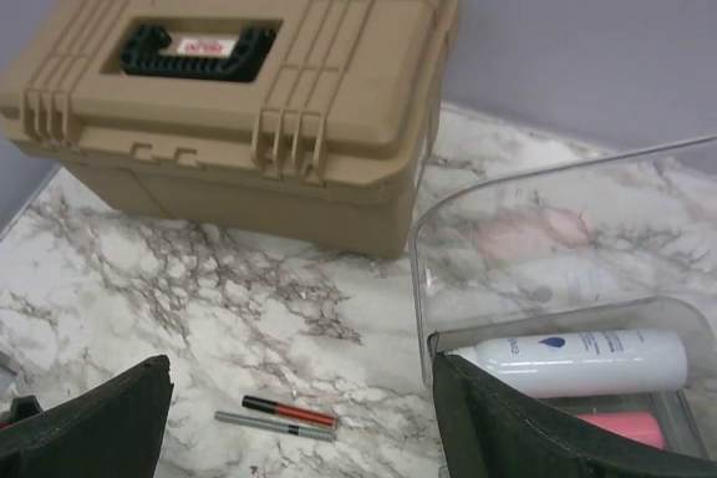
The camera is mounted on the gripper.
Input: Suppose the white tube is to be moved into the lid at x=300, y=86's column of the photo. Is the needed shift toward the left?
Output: yes
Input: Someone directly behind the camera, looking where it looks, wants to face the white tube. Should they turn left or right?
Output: right
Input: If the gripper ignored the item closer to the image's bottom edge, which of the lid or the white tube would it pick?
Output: the lid
